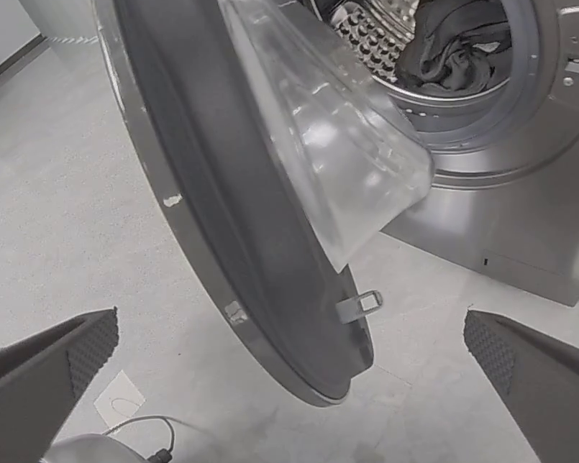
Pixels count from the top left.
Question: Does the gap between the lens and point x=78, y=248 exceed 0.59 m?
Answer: Yes.

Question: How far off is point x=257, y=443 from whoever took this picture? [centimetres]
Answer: I'd say 62.9 cm.

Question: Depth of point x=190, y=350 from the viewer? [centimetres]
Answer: Looks like 76.5 cm.

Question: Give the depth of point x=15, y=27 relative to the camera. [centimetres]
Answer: The depth is 278.4 cm.

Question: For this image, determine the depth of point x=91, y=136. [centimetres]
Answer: About 144.9 cm.

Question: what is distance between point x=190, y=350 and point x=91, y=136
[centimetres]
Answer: Somewhere around 112.8 cm.

